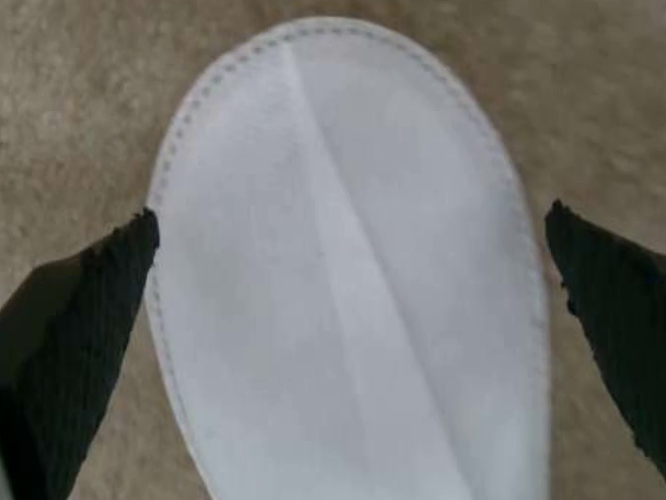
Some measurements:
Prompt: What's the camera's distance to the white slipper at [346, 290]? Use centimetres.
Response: 12.6 centimetres

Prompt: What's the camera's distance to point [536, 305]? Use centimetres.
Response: 14.0 centimetres

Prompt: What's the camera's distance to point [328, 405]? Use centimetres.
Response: 14.2 centimetres

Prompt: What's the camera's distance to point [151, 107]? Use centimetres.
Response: 13.1 centimetres

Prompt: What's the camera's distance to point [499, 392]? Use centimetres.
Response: 14.5 centimetres

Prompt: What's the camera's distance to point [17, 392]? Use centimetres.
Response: 7.1 centimetres

